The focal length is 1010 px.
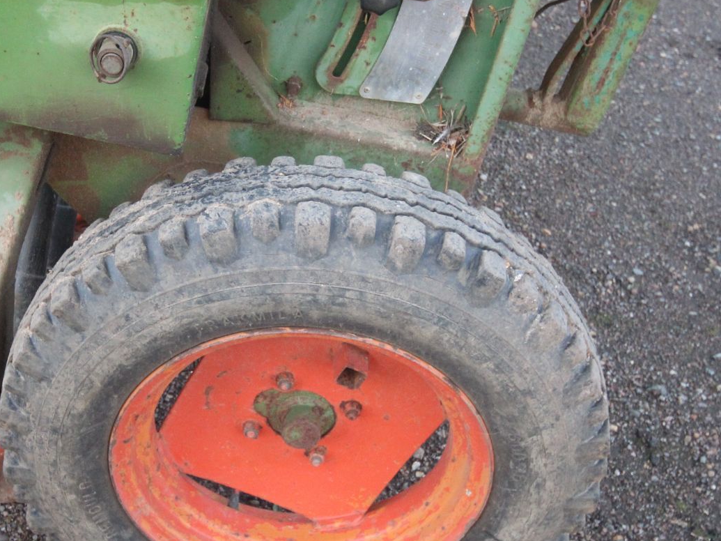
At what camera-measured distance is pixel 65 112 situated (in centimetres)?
187

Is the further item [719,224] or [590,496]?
[719,224]

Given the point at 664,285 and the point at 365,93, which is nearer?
the point at 365,93

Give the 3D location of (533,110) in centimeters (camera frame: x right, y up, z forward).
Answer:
(42, 39, 251)

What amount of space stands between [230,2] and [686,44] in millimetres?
3611

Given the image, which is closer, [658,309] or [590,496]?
[590,496]

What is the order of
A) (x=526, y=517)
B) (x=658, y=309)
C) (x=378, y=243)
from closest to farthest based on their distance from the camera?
(x=378, y=243)
(x=526, y=517)
(x=658, y=309)

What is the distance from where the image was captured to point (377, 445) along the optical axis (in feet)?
7.83

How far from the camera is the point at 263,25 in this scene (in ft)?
7.21

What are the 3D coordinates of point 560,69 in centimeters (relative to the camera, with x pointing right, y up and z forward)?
(46, 47, 243)

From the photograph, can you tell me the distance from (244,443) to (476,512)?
0.56 metres

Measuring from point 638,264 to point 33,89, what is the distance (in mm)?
2561

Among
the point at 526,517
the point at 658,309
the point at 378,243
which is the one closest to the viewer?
the point at 378,243

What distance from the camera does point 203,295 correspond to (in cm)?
181

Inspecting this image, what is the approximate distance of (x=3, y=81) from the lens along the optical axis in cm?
183

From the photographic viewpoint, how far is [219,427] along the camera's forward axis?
235 centimetres

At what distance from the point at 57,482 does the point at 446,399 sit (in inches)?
32.2

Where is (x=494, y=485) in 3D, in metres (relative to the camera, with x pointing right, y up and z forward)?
(0.27, -0.44, 2.11)

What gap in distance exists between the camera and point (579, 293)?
364cm

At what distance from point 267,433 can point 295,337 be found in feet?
1.18

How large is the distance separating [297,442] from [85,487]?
48 cm

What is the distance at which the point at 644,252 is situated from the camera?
3.88m

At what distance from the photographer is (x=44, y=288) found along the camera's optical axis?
1.91m
